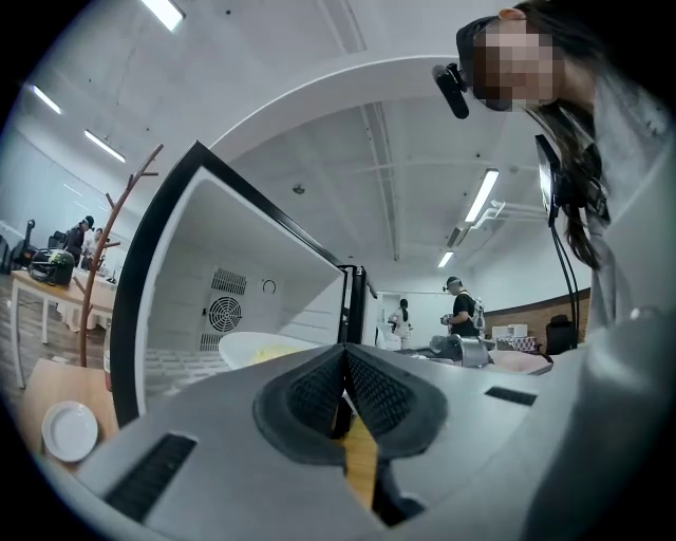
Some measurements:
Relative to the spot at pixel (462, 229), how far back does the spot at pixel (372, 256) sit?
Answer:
About 2.79 metres
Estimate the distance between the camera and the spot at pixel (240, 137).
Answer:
About 0.80 metres
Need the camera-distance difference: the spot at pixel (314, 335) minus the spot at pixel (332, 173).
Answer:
About -2.11 metres
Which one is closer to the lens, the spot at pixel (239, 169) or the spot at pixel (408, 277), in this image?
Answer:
The spot at pixel (239, 169)
